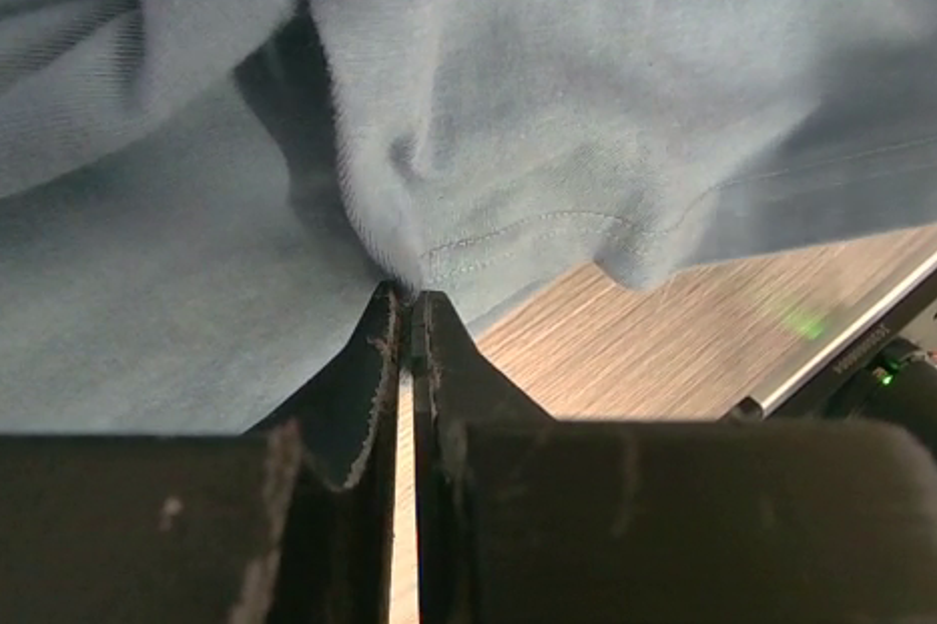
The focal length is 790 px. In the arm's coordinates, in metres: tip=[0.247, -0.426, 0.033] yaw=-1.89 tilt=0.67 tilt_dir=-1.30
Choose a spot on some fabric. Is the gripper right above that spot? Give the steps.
Fabric: at (197, 23)
Where the gripper would land: (388, 274)
Gap right in the image ~ -0.035 m
Gap up in the image ~ 0.060 m
Image right, in the arm's axes = (cos(yaw), sin(yaw)) = (cos(-1.89), sin(-1.89)) = (-0.314, -0.949)
Image up, in the arm's axes = (-sin(yaw), cos(yaw)) = (0.949, -0.314)
Move = gap right * image right + gap up * image up = -0.035 * (-0.314, -0.949) + 0.060 * (0.949, -0.314) = (0.068, 0.014) m
Target = tip + move = (0.247, -0.426) + (0.068, 0.014) = (0.315, -0.412) m
Distance to move = sqrt(0.068**2 + 0.014**2) = 0.069 m
Lined up (within 0.02 m)? 0.069 >= 0.02, so no
